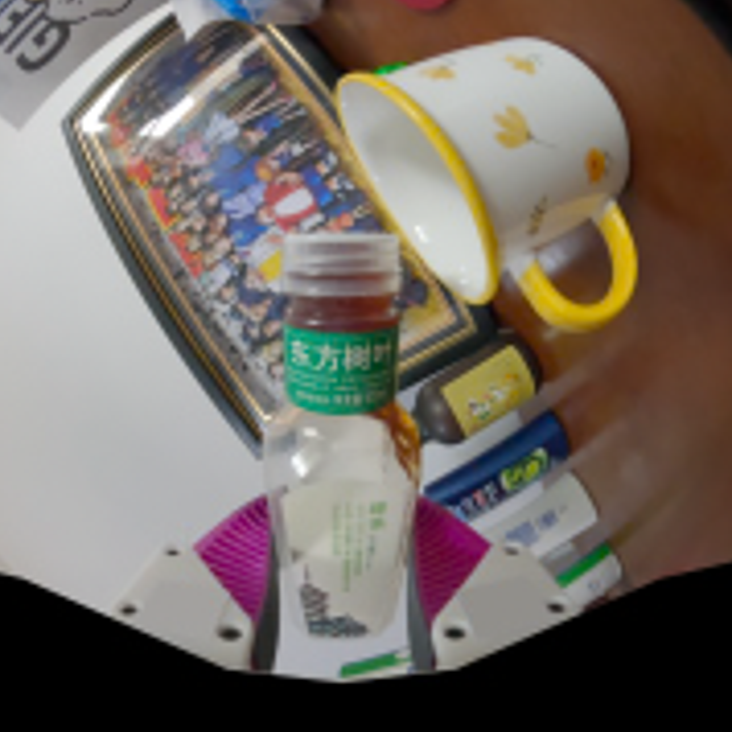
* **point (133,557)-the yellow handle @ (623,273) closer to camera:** the yellow handle @ (623,273)
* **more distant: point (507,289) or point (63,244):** point (63,244)
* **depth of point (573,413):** 11.8 inches
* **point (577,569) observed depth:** 12.7 inches
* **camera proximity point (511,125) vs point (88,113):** point (511,125)
